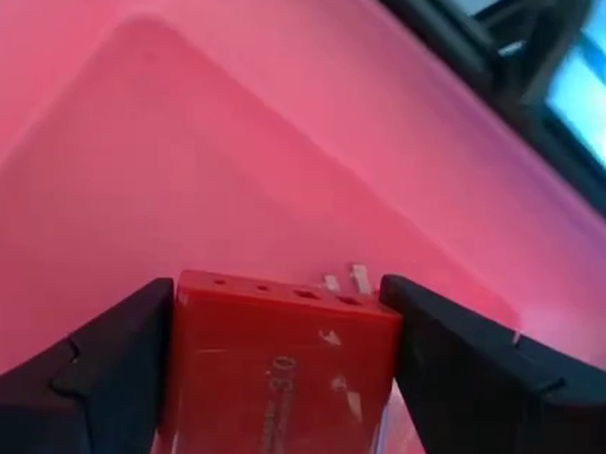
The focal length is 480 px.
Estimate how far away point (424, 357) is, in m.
0.086
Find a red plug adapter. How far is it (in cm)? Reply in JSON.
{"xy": [284, 348], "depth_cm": 8.6}
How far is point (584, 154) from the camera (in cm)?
22.8
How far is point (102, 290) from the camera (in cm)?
16.6
